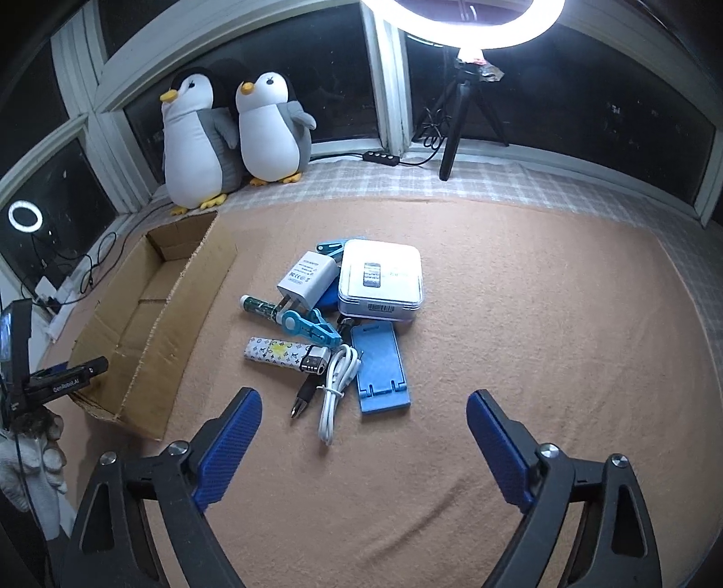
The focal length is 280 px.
what is distance of the green tube to the camera
In mm, please. A rough figure will do. Tell me briefly.

Roughly 255 mm.

If I'm looking through this camera, how far away is the tripod, in mm? A rough figure will do. Tell me briefly.

314 mm, roughly.

340 mm: is the point at (396, 401) farther than that from the camera? Write 1 for yes and 0 for no.

0

Tell me how far into the scene the white charger sits, measured from the camera. In mm, please. A rough figure will do. Tell me briefly.

It's about 236 mm away.

